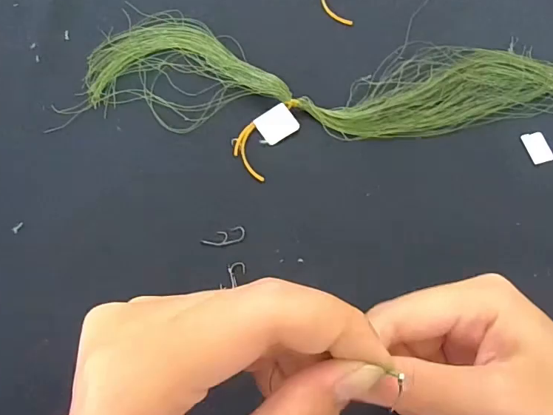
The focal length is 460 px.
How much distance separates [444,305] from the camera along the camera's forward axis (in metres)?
0.15

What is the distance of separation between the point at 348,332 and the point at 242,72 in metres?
0.19

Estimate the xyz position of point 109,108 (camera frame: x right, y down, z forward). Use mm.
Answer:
(-101, -61, 256)

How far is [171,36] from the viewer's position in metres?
0.28

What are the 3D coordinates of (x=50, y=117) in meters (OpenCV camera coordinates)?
(-0.139, -0.057, 0.251)

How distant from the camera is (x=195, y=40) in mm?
274

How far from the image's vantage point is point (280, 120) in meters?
0.25

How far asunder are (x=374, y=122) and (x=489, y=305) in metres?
0.14

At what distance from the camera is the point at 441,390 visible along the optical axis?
0.13m

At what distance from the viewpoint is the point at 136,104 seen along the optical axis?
256 mm

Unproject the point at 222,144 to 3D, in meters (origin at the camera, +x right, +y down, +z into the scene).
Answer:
(-0.030, -0.034, 0.246)

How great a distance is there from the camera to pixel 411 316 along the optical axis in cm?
15.1

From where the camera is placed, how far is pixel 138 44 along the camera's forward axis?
27.4cm

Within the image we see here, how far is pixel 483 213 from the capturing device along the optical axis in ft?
0.77
